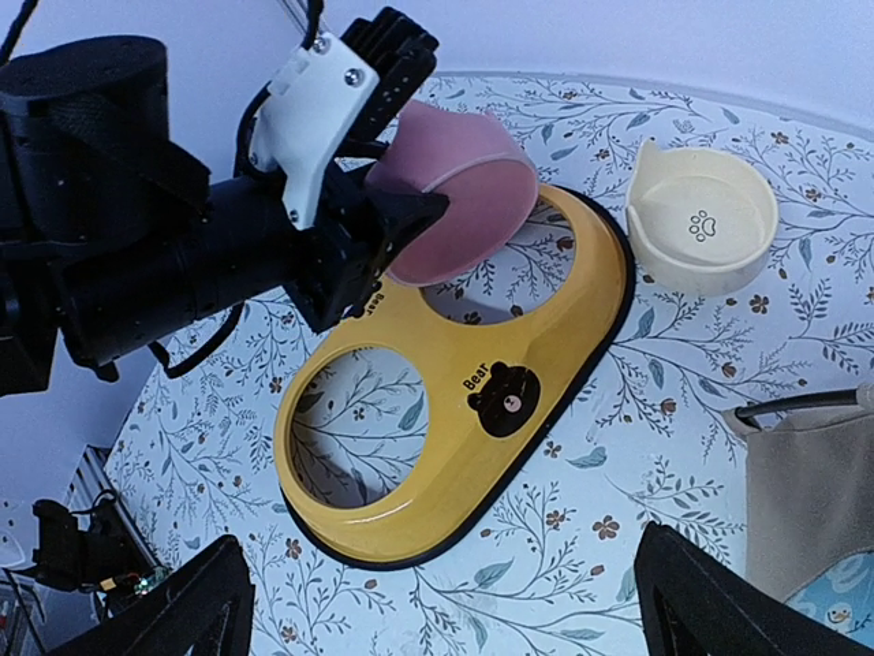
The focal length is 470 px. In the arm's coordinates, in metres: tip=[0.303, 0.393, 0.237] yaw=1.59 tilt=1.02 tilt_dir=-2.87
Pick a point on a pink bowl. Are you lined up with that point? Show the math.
Pink bowl: pixel (459, 156)
Spot straight below the gripper: (574, 561)
Offset right in the image ≈ -0.012 m
Offset up in the image ≈ 0.207 m
Image right, in the arm's axes = (cos(yaw), sin(yaw)) = (cos(1.59), sin(1.59)) = (-0.019, 1.000)
Image up, in the arm's axes = (-sin(yaw), cos(yaw)) = (-1.000, -0.019)
Move = offset right × image right + offset up × image up = -0.012 × (-0.019, 1.000) + 0.207 × (-1.000, -0.019) = (-0.207, -0.016) m
Goal = tip + move = (0.303, 0.393) + (-0.207, -0.016) = (0.096, 0.377) m
Length of the move = √((-0.207)² + (-0.016)²) = 0.208 m
Lined up (within 0.02 m)? 0.208 ≥ 0.02, so no
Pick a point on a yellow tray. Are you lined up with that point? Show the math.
Yellow tray: pixel (501, 381)
Spot straight below the gripper: (574, 561)
Offset right in the image ≈ -0.030 m
Offset up in the image ≈ 0.120 m
Image right, in the arm's axes = (cos(yaw), sin(yaw)) = (cos(1.59), sin(1.59)) = (-0.019, 1.000)
Image up, in the arm's axes = (-sin(yaw), cos(yaw)) = (-1.000, -0.019)
Move = offset right × image right + offset up × image up = -0.030 × (-0.019, 1.000) + 0.120 × (-1.000, -0.019) = (-0.119, -0.032) m
Goal = tip + move = (0.303, 0.393) + (-0.119, -0.032) = (0.184, 0.361) m
Length of the move = √((-0.119)² + (-0.032)²) = 0.123 m
Lined up (within 0.02 m)? 0.123 ≥ 0.02, so no
